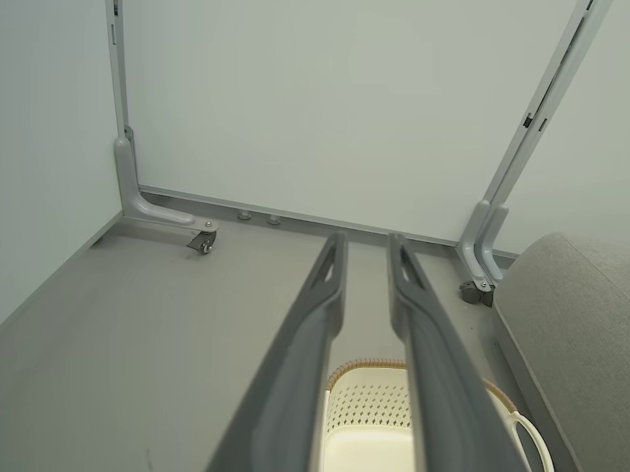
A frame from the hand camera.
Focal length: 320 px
The depth of pixel (111, 117) is 67.3 centimetres.
The depth of the seat at (592, 340) is 43.6 centimetres.
The depth of pixel (5, 279) is 49.5 centimetres.
The depth of pixel (256, 244) is 91.2 centimetres.
The depth of pixel (224, 320) is 69.4 centimetres.
